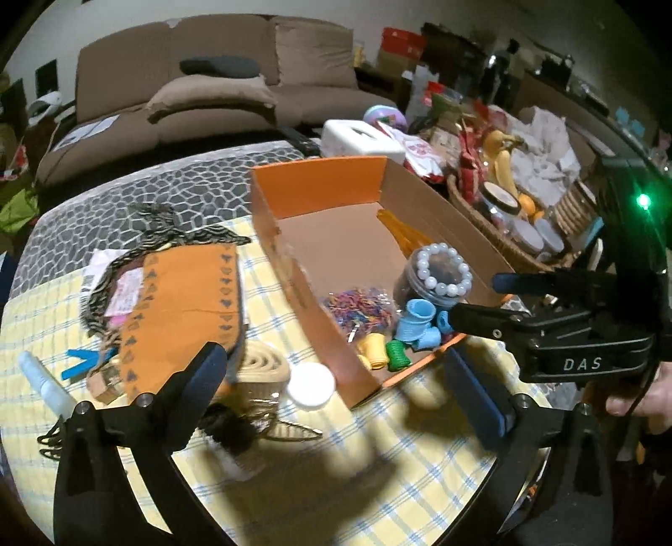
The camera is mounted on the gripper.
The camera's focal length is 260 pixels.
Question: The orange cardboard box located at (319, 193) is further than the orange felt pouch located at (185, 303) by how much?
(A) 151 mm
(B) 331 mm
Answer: (A) 151 mm

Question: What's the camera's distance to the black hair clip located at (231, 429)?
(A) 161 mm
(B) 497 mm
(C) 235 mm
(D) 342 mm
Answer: (A) 161 mm

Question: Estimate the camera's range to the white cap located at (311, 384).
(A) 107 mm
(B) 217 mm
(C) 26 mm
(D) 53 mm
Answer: (B) 217 mm

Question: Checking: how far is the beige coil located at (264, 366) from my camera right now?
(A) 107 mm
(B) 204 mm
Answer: (B) 204 mm

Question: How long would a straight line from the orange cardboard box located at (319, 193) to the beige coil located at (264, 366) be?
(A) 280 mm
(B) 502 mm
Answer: (A) 280 mm

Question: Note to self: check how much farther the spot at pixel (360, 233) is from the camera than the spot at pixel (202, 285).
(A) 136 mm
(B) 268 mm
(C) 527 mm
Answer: (A) 136 mm

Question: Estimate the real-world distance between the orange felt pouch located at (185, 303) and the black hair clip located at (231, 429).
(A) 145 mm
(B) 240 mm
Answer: (A) 145 mm

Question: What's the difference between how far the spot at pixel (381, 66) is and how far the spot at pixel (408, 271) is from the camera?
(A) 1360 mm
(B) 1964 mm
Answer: (A) 1360 mm

